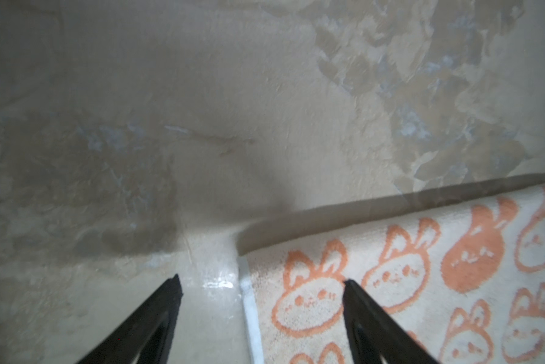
Question: Is the towel at (422, 283) found on the right side of the jaws from the camera's view?
(A) Yes
(B) No
Answer: A

Question: How far should the end effector advance along its axis to be level with the towel at (422, 283)?
(A) 0.011 m
(B) 0.032 m
(C) 0.019 m
(D) 0.055 m
Answer: B

